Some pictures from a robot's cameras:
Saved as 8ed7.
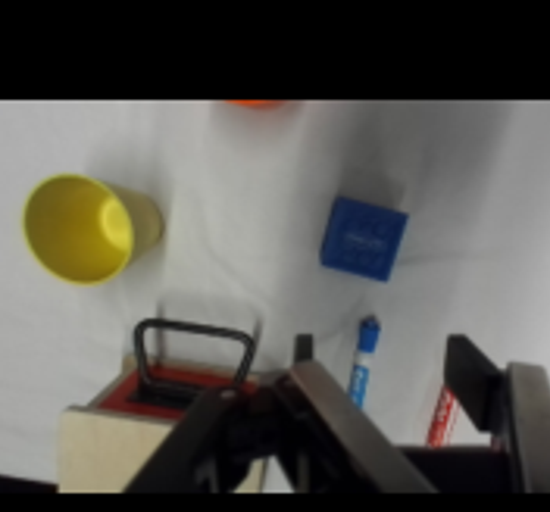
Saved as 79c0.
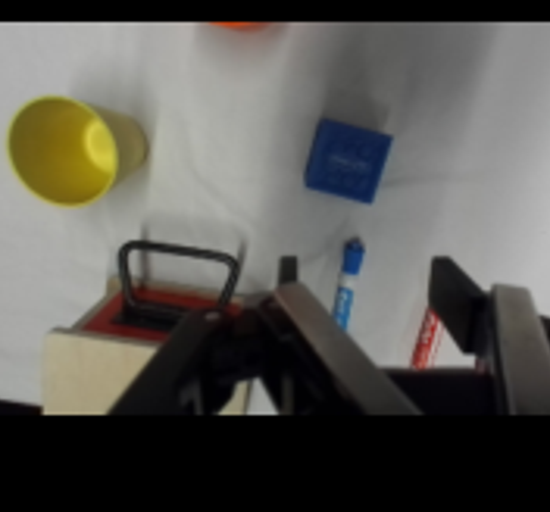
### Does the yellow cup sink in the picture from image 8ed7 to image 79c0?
no

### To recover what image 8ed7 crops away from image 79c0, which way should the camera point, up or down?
down

